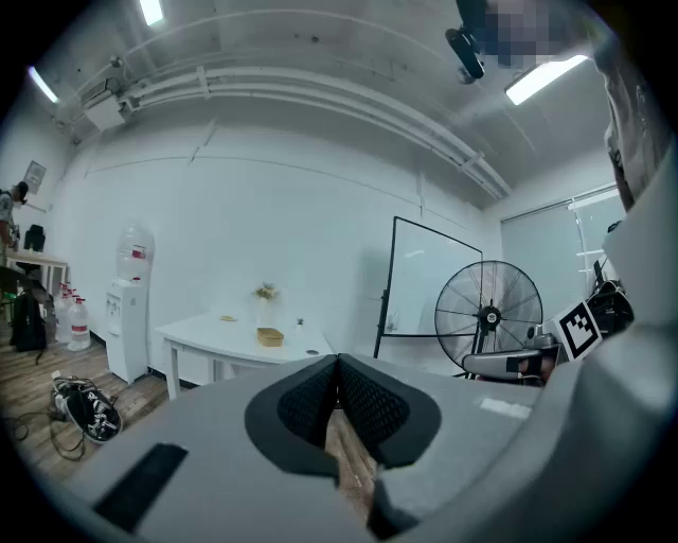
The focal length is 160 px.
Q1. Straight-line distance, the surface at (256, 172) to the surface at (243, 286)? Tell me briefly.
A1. The straight-line distance between the surface at (256, 172) and the surface at (243, 286) is 1078 mm.

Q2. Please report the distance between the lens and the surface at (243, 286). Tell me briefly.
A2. The surface at (243, 286) appears at a camera distance of 1174 mm.

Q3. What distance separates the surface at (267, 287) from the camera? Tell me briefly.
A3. Measured from the camera, the surface at (267, 287) is 1139 mm away.

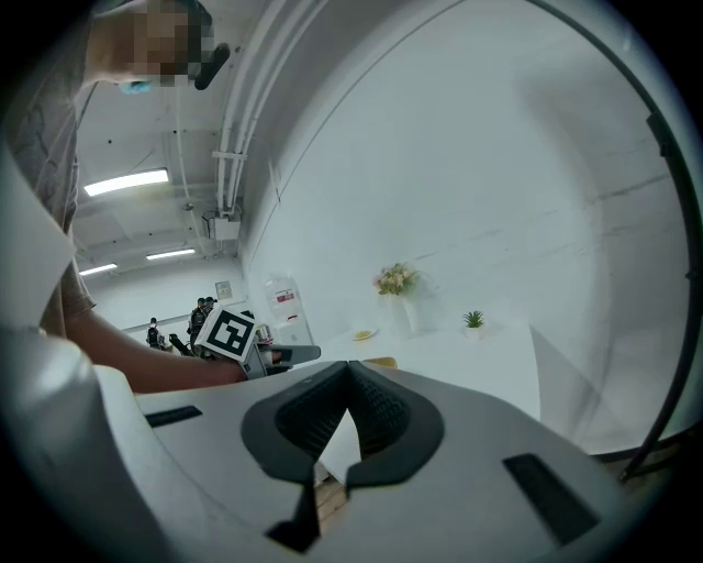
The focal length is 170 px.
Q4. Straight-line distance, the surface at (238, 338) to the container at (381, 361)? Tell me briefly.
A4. The straight-line distance between the surface at (238, 338) and the container at (381, 361) is 383 mm.

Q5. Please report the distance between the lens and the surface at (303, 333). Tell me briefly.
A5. The surface at (303, 333) appears at a camera distance of 1555 mm.

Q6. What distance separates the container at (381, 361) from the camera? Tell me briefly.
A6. Measured from the camera, the container at (381, 361) is 441 mm away.

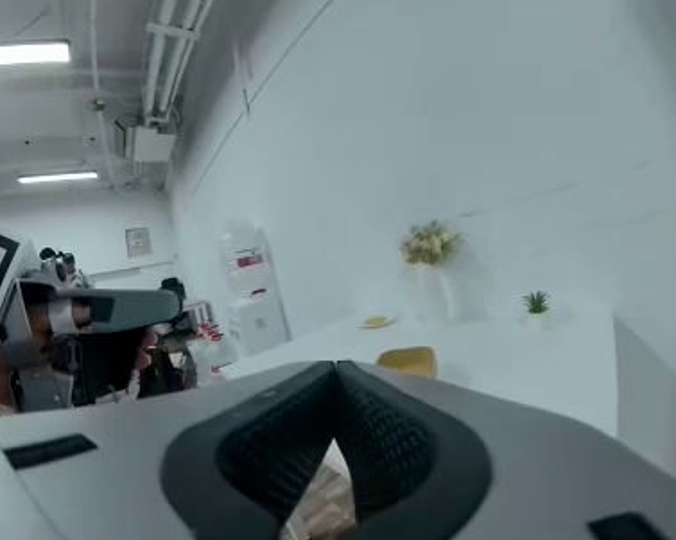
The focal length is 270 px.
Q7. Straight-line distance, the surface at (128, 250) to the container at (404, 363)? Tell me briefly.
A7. The straight-line distance between the surface at (128, 250) and the container at (404, 363) is 5658 mm.

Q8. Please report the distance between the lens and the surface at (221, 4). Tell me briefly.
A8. The surface at (221, 4) appears at a camera distance of 1604 mm.

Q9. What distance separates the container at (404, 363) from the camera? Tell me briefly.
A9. Measured from the camera, the container at (404, 363) is 575 mm away.

